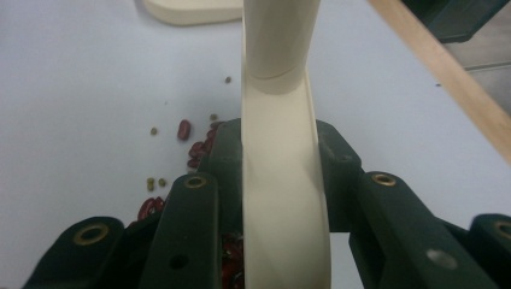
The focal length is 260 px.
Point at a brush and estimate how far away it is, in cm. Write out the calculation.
Location: (283, 181)
Opposite edges: (242, 146), (317, 143)
Apparent span = √((317 − 242)² + (146 − 143)²) = 75 px
True span ≈ 2.5 cm
Distance = focal length × true span ÷ apparent span = 260 × 2.5 ÷ 75 = 8.7 cm
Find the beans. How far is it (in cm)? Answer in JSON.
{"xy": [195, 151], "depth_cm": 18.5}
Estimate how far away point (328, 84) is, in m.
0.252
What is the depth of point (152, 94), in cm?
20.4
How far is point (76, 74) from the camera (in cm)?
19.9
